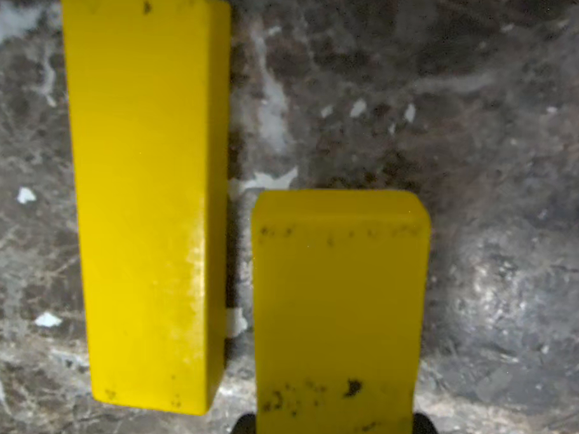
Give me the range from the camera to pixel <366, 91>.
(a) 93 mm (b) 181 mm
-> a
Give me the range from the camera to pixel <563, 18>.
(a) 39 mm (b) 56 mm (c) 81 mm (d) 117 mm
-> c
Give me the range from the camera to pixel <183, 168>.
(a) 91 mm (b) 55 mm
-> a
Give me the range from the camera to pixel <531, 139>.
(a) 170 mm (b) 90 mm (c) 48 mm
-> b
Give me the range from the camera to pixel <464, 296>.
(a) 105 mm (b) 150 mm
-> a
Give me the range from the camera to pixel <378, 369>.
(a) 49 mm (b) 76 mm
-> b
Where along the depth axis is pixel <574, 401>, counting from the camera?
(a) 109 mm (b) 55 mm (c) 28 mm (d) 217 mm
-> a
